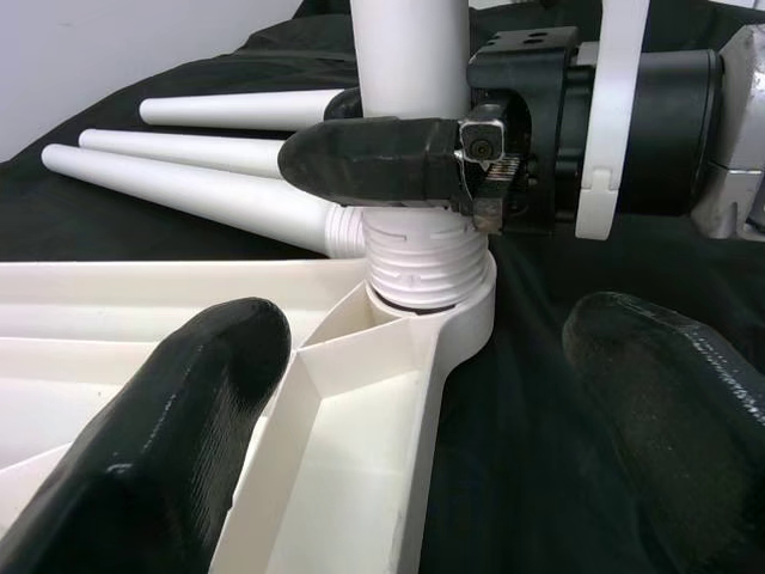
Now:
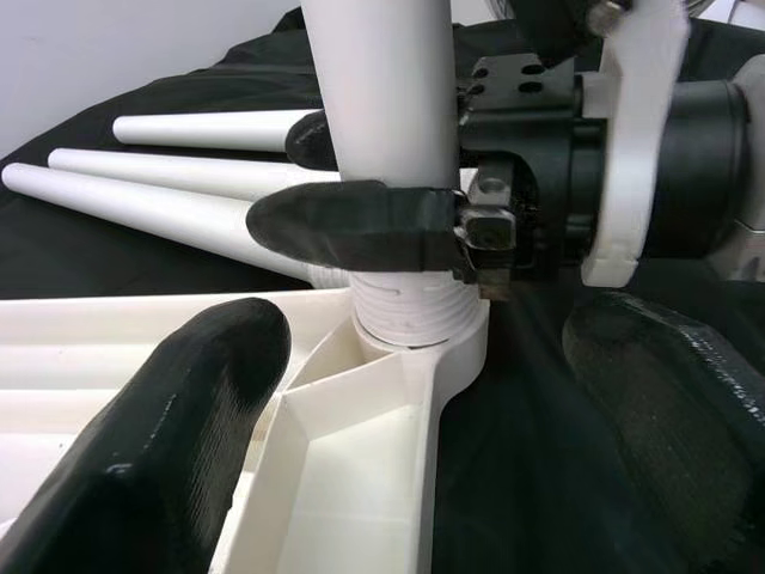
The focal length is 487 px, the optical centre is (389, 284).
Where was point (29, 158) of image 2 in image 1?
[64, 139]
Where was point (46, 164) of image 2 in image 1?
[77, 144]
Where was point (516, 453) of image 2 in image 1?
[516, 413]
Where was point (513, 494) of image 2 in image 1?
[511, 449]
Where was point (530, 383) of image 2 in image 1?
[532, 349]
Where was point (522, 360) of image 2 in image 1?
[526, 328]
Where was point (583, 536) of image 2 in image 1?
[576, 487]
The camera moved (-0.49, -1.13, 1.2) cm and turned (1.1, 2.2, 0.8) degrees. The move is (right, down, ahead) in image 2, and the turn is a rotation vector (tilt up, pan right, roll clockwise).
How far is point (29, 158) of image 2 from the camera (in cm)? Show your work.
Same point in image 1: (64, 139)
Lens distortion: small
Corrected for the turn = (64, 139) rotated by (-1.1, -2.2, -0.8) degrees = (36, 150)
Shift in y = 150 − 158 = -8 px, too small to triangulate
Depth by eye ≈ 50.3 cm
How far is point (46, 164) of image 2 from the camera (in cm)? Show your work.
Same point in image 1: (77, 144)
Lens distortion: small
Corrected for the turn = (77, 144) rotated by (-1.1, -2.2, -0.8) degrees = (50, 155)
Shift in y = 155 − 164 = -9 px, too small to triangulate
Depth by eye ≈ 49.2 cm
